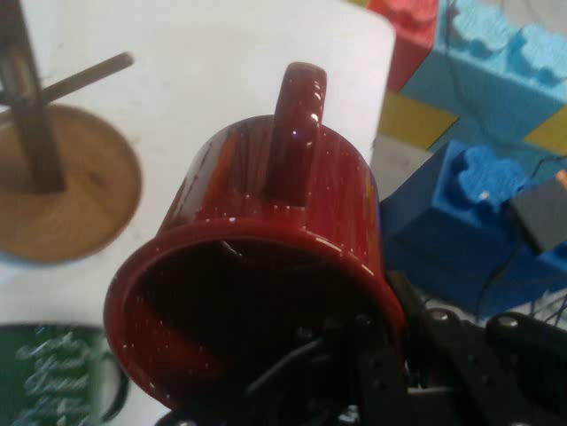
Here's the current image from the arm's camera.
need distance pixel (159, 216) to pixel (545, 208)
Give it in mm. 654
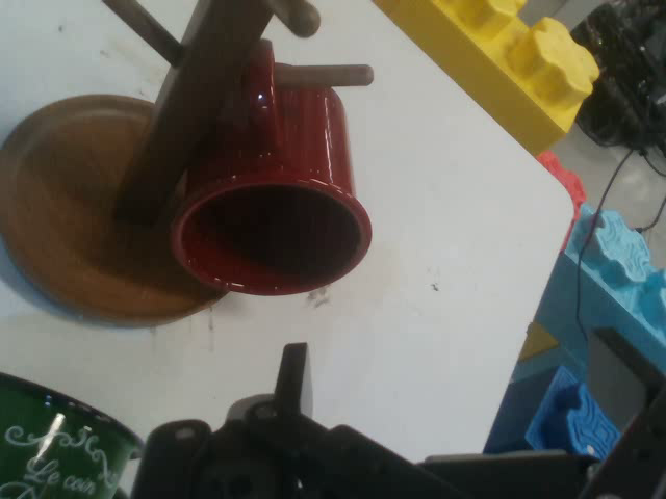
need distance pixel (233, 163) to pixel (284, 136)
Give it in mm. 28
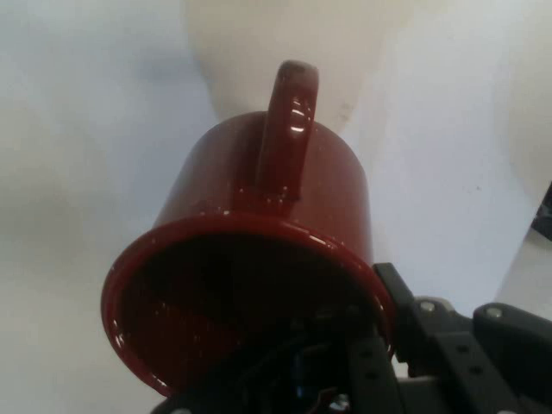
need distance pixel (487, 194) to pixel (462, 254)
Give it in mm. 41
